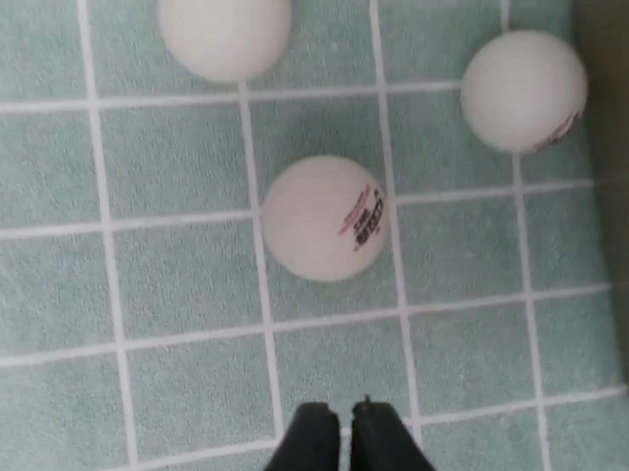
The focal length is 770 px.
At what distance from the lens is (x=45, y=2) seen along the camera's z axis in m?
0.25

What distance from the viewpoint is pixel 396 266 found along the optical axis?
263 millimetres

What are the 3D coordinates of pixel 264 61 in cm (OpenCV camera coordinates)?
(-1.5, -5.2, 23.5)

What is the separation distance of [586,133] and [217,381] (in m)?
0.16

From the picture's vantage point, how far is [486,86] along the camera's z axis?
0.24m

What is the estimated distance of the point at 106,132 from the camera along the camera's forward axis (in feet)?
0.81

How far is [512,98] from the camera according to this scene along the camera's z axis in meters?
0.24

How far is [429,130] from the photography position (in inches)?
10.52

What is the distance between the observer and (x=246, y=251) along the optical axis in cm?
25.4

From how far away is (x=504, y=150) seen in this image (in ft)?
0.84

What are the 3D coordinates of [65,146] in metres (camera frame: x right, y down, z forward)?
(-0.078, -0.028, 0.245)

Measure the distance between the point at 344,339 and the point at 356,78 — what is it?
89 millimetres

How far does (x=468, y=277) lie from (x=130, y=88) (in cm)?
12.9

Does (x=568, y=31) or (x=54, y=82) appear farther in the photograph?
(x=568, y=31)

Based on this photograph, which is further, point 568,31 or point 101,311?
point 568,31

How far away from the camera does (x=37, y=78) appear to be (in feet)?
0.80

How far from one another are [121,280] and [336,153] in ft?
0.27

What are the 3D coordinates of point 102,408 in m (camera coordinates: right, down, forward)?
(-0.067, 0.055, 0.243)

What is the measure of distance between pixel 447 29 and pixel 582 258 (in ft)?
0.31

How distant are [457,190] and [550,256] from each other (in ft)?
0.14
